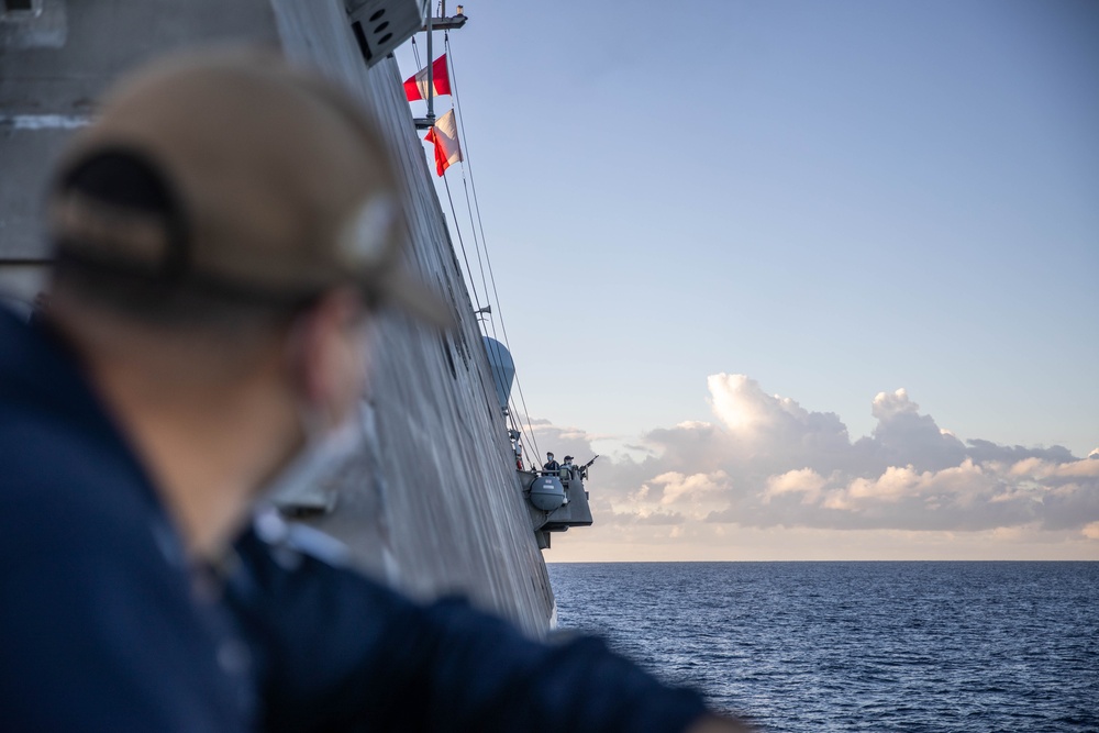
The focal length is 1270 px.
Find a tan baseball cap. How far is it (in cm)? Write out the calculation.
Position in the image: (245, 185)
Endpoints: (74, 139), (450, 307)
Span in pixels = sqrt((450 - 74)**2 + (307 - 139)**2) = 412 px
Physical span ~ 24.0 cm
Depth = focal length * physical span / span in pixels = 1270 * 24.0 / 412 = 74.0 cm
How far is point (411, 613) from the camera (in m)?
1.009
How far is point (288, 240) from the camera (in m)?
0.739
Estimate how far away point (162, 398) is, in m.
0.729
